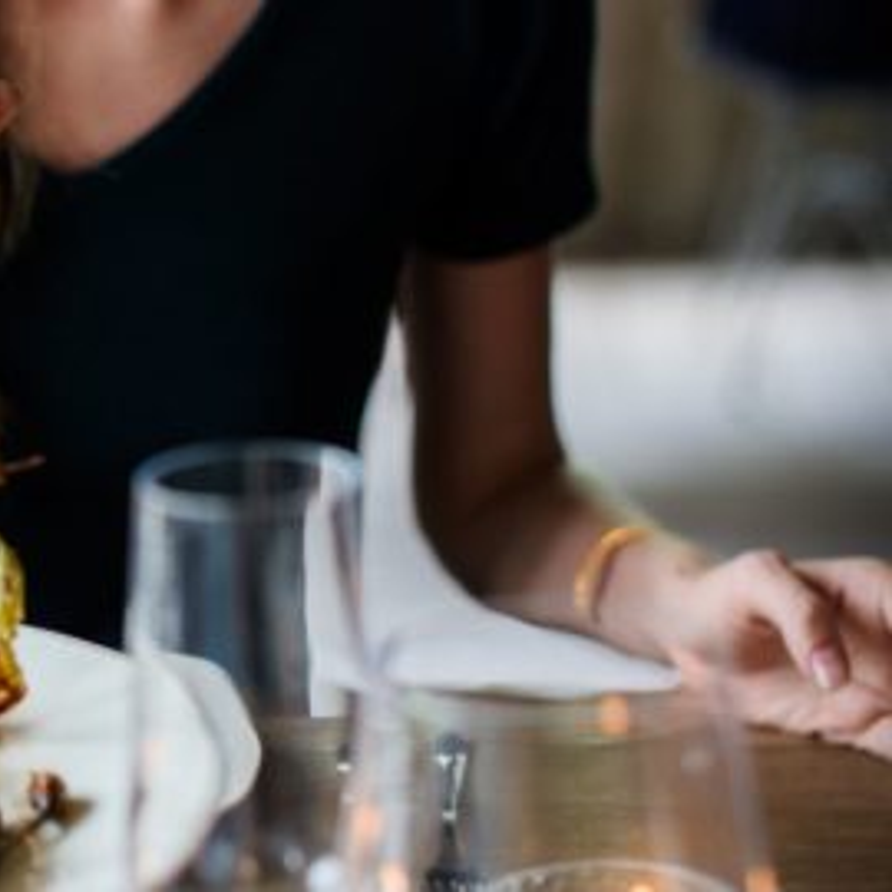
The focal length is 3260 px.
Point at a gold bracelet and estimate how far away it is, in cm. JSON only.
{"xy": [599, 566], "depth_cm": 178.5}
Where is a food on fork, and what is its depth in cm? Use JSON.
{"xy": [8, 576], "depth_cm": 143.1}
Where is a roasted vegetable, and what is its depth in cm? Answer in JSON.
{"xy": [1, 632], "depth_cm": 141.1}
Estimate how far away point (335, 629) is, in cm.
113.0
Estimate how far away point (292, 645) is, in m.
1.11
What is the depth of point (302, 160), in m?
1.94
